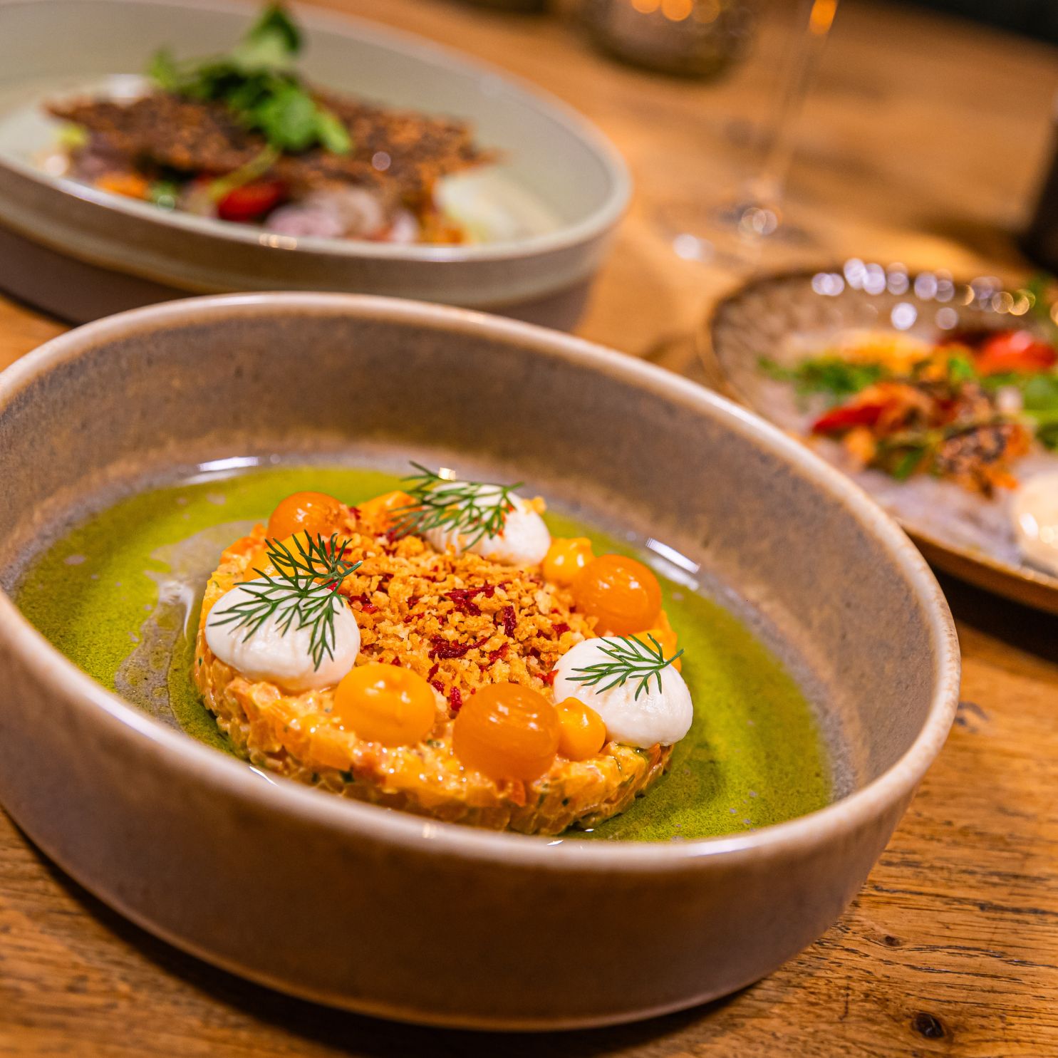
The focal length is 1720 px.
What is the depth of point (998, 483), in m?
0.435
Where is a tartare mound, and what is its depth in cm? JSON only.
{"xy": [456, 661], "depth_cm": 30.2}
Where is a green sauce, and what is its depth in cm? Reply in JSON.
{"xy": [189, 530], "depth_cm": 34.4}
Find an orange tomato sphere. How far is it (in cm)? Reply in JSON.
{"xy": [507, 732], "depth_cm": 28.0}
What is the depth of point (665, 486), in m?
0.374
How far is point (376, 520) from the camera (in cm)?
33.9
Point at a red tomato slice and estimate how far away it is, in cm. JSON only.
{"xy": [848, 418], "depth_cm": 44.7}
